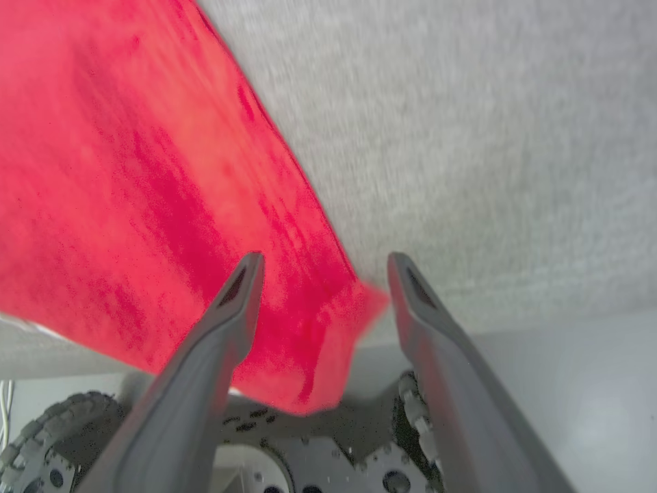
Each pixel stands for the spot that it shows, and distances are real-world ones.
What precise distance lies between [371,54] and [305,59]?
0.079 ft

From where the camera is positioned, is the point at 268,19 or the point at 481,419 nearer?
the point at 481,419

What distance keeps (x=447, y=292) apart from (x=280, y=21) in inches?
4.77

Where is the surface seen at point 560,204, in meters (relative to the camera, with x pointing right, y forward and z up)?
(0.083, 0.120, 0.015)

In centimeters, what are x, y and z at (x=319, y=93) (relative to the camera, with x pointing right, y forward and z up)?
(-0.3, 12.3, 5.7)

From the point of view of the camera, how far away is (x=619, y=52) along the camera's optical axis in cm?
10.3

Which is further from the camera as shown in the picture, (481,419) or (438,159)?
(438,159)

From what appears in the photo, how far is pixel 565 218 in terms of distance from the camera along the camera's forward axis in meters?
0.120

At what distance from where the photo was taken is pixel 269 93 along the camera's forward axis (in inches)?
4.93

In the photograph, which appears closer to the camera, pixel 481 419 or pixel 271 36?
pixel 481 419

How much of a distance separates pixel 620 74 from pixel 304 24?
108mm

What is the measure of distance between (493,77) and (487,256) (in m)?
0.064

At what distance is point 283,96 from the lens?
125 millimetres

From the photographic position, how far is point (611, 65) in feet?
0.344

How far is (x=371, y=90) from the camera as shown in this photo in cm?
12.1

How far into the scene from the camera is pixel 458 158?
0.123m

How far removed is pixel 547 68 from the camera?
0.109 meters

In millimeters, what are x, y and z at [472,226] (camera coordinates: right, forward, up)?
(54, 127, 8)

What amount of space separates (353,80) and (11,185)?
165 millimetres

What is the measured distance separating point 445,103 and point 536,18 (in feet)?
0.120

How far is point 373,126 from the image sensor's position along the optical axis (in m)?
0.124
